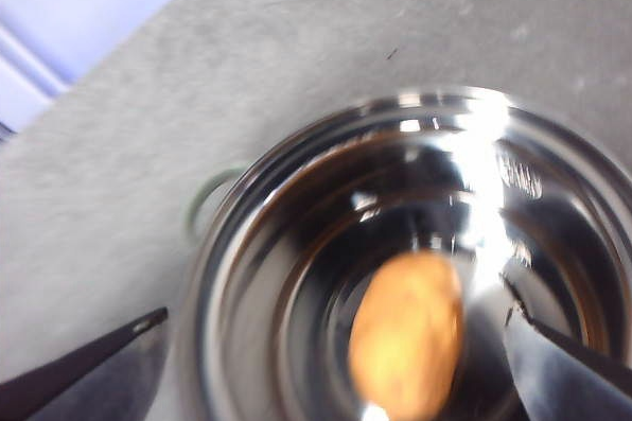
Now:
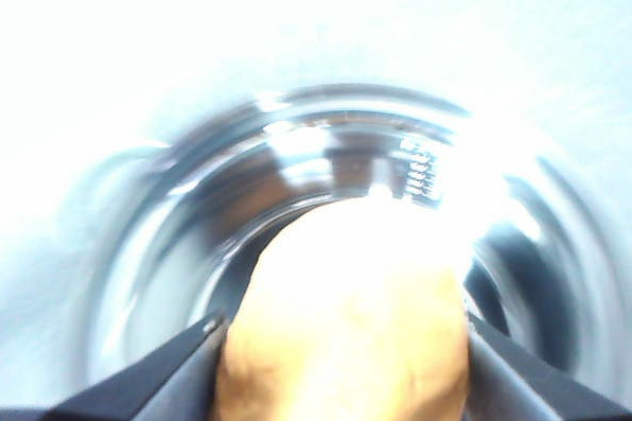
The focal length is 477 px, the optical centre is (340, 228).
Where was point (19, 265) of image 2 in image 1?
[142, 285]
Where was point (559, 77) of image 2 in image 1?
[628, 67]
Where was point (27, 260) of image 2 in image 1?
[148, 280]
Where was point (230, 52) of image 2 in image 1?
[305, 88]
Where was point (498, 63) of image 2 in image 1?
[562, 61]
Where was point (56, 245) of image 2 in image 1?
[170, 266]
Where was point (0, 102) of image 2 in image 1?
[125, 153]
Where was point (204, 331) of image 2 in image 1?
on the gripper
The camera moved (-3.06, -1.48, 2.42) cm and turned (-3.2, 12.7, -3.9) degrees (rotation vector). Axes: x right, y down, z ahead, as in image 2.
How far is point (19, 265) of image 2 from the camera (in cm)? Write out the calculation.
In image 1: (142, 285)
Lens distortion: small
With the camera's turn undone = (142, 285) rotated by (3.2, -12.7, 3.9) degrees = (1, 245)
Shift in y = 245 − 265 = -20 px
Pixels from centre = 245 − 228 = 17 px
Depth = (focal length × move down − pixels from centre × move ahead) ÷ shift = (477 × (-1.48) − 17 × 2.42) ÷ (-20) = (-705.96 − 41.14) ÷ (-20) = -747.1 ÷ (-20) = 37.4 cm
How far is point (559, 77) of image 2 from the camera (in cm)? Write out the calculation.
In image 1: (628, 67)
Lens distortion: small
With the camera's turn undone = (628, 67) rotated by (3.2, -12.7, 3.9) degrees = (513, 70)
Shift in x = 513 − 559 = -46 px
Pixels from centre = 513 − 340 = 173 px
Depth = (focal length × move right − pixels from centre × move ahead) ÷ shift = (477 × (-3.06) − 173 × 2.42) ÷ (-46) = (-1459.62 − 418.66) ÷ (-46) = -1878.28 ÷ (-46) = 40.8 cm
